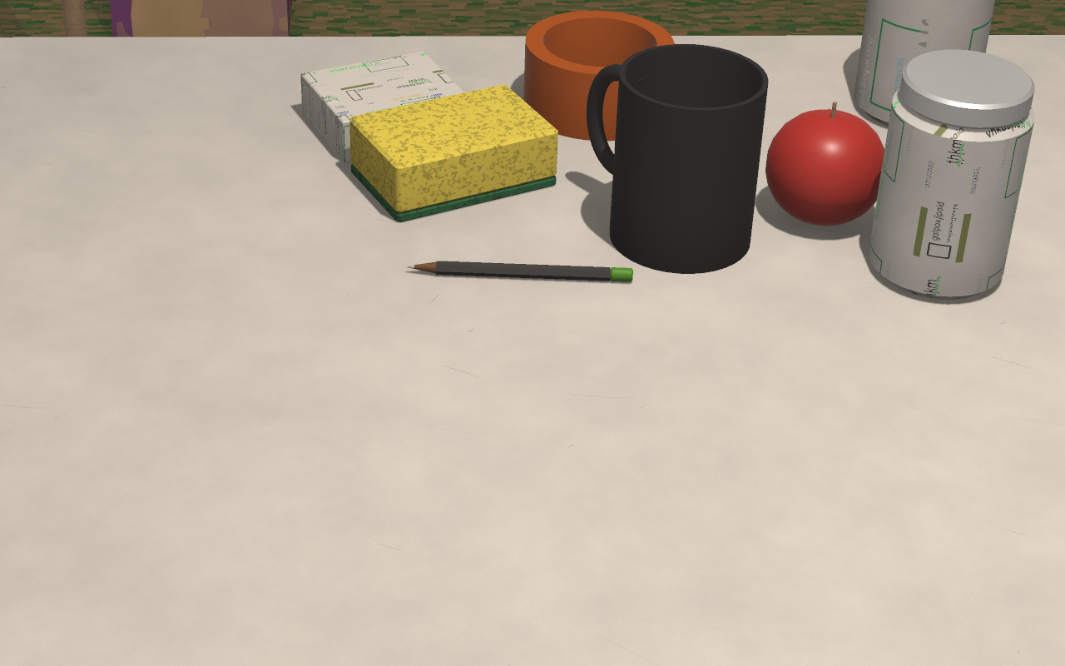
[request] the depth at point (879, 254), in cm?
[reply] 108.6
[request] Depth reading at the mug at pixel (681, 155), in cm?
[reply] 105.2
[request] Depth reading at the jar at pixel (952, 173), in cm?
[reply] 102.9
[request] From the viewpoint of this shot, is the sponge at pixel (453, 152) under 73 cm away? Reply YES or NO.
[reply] NO.
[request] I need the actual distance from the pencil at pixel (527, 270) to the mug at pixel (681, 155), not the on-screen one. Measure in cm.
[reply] 11.2
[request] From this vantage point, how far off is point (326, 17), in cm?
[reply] 290.5
